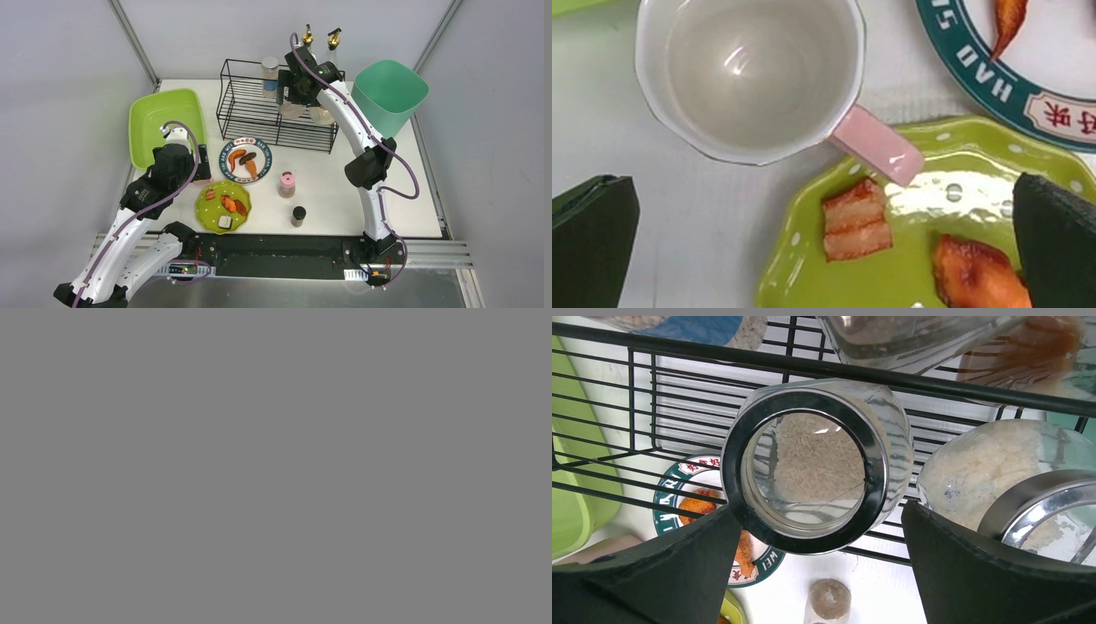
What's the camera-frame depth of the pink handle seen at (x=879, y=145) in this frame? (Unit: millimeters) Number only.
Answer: 247
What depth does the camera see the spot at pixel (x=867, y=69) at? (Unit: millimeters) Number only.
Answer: 345
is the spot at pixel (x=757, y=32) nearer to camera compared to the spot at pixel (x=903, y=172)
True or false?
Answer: false
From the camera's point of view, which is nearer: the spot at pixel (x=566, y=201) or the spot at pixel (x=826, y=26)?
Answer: spot at pixel (x=566, y=201)
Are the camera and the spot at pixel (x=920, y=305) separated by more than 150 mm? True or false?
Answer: true
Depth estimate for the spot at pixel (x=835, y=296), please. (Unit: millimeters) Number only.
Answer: 337
